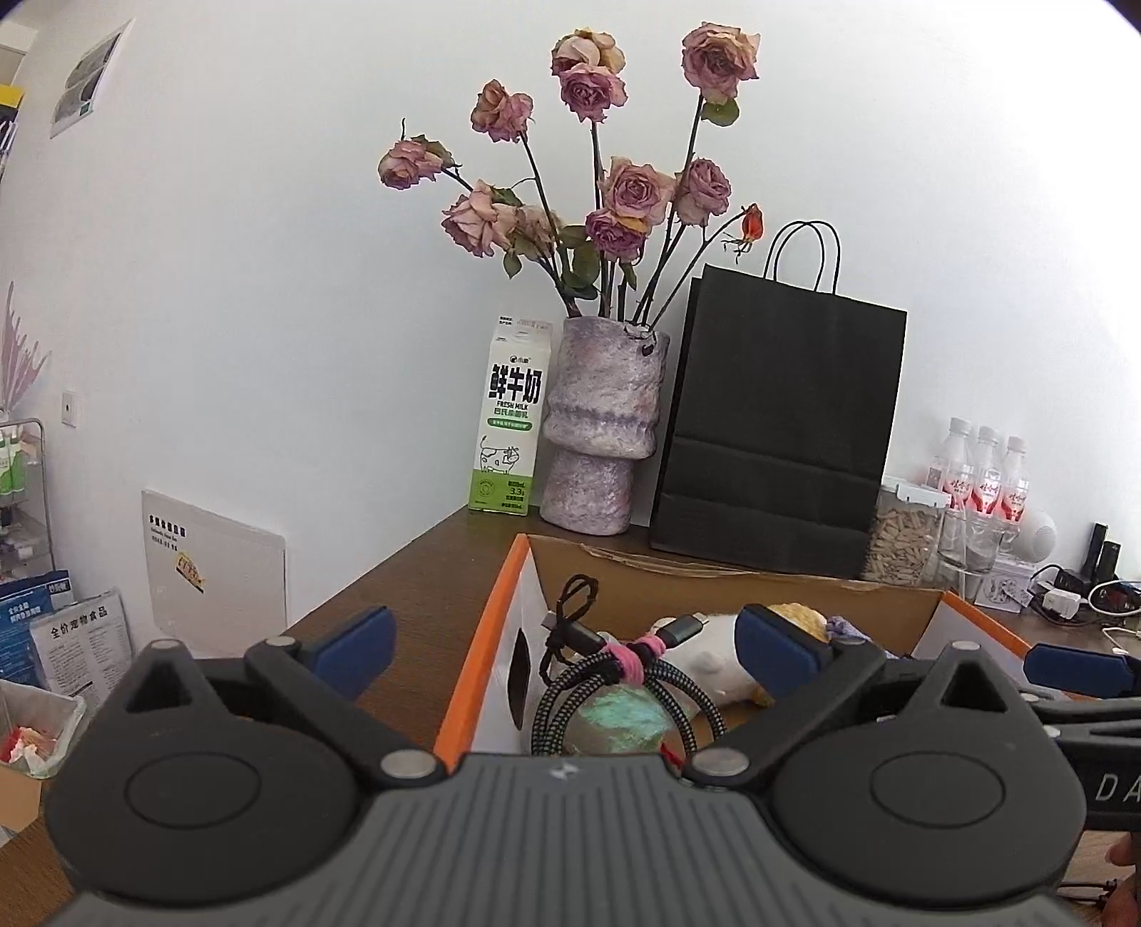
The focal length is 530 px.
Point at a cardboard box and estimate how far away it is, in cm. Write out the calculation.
Pixel: (513, 387)
Edge pixels: (481, 411), (541, 420)
Size in pixels = sqrt((541 - 481)**2 + (420 - 411)**2) = 61 px
True size ~ 7.1 cm
Distance from the camera = focal length * true size / size in pixels = 530 * 7.1 / 61 = 61.7 cm
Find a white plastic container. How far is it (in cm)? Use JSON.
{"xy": [909, 510], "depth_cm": 54.2}
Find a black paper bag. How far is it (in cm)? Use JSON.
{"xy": [786, 387], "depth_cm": 55.3}
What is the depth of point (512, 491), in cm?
63.1
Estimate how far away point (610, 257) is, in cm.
50.8
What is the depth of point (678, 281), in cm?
63.3
